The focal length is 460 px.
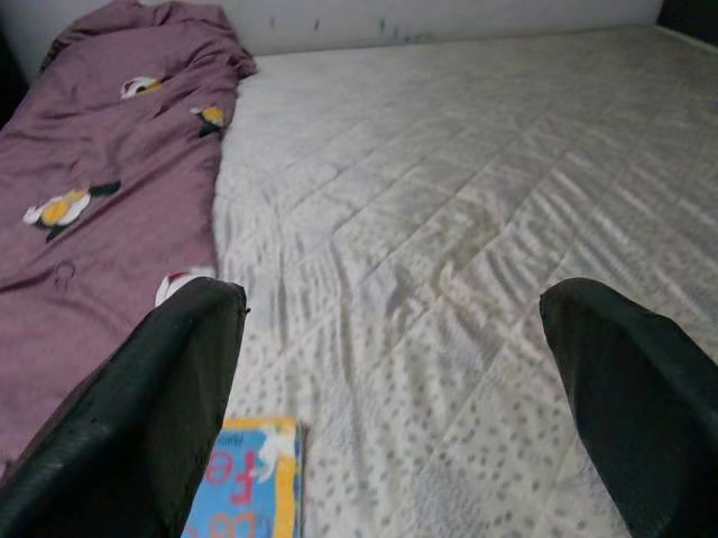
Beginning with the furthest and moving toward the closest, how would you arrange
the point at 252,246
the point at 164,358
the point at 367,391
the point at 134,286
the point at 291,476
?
1. the point at 252,246
2. the point at 134,286
3. the point at 367,391
4. the point at 291,476
5. the point at 164,358

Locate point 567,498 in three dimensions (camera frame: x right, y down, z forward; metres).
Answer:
(0.170, 0.192, 0.378)

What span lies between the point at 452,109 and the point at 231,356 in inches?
37.78

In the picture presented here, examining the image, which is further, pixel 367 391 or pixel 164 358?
pixel 367 391

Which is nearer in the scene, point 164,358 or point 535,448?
point 164,358

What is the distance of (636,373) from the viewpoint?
72 millimetres

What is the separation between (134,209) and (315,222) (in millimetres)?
268

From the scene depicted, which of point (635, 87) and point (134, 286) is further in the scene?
point (635, 87)

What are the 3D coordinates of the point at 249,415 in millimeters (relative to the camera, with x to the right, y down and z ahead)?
(-107, 145, 444)

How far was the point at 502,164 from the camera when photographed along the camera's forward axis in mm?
787

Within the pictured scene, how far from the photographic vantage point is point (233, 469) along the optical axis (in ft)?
1.275

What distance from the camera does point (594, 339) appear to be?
0.084m

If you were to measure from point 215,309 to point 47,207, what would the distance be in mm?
759

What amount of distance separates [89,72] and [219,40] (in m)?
0.298

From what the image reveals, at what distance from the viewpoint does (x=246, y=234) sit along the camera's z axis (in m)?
0.658

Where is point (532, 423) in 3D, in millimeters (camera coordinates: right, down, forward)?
(161, 147, 428)

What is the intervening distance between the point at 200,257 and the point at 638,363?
58.5 centimetres

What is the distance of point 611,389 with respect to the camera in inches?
3.12

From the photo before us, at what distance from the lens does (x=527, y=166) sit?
77.8 centimetres

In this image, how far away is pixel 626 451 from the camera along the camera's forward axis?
0.076 metres

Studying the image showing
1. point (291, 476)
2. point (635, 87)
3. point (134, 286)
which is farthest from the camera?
point (635, 87)

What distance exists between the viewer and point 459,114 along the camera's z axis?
941 millimetres

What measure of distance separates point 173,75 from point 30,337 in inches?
29.19
